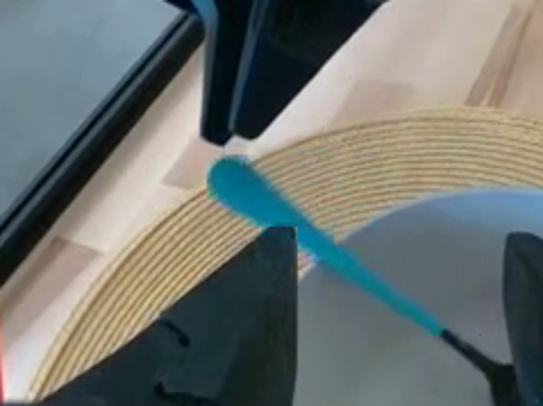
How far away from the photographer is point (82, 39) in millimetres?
2290

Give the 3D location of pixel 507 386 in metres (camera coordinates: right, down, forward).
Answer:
(0.096, 0.075, 0.299)

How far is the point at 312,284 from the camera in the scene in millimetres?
298

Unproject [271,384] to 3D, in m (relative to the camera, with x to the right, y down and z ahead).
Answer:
(0.000, 0.020, 0.085)

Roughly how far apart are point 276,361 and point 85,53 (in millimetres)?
2269

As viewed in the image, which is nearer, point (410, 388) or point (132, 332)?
point (410, 388)

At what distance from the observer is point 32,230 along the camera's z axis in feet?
1.526

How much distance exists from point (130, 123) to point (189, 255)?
0.450ft

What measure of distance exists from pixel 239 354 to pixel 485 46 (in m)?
0.410

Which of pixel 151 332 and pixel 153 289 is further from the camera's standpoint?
pixel 153 289

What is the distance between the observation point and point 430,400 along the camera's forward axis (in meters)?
0.309

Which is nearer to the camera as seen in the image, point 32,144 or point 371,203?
point 371,203

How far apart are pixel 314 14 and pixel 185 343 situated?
22.0cm

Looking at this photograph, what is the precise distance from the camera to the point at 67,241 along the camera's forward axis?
1.500ft

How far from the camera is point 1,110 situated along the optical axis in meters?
2.191

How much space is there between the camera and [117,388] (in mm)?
64

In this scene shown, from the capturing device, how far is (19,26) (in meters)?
2.487
